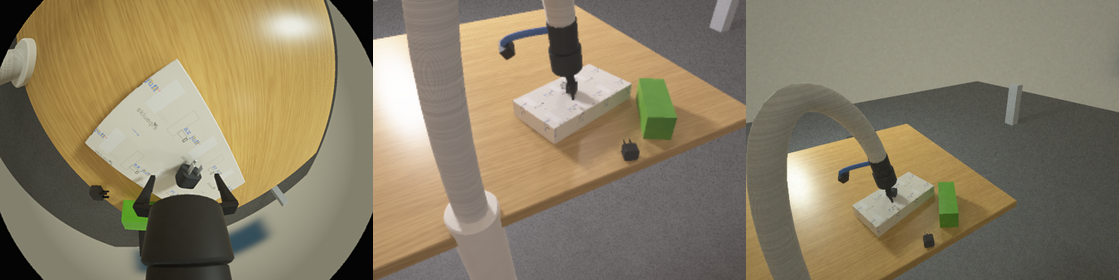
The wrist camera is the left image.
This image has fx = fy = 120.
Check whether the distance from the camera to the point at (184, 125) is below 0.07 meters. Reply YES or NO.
NO
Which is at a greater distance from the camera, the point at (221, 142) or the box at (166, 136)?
the point at (221, 142)
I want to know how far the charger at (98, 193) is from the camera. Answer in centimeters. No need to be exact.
20 centimeters
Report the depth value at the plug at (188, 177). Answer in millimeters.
147 millimeters
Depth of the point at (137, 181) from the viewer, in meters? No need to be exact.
0.17 meters
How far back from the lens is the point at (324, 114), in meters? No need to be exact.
0.28 meters
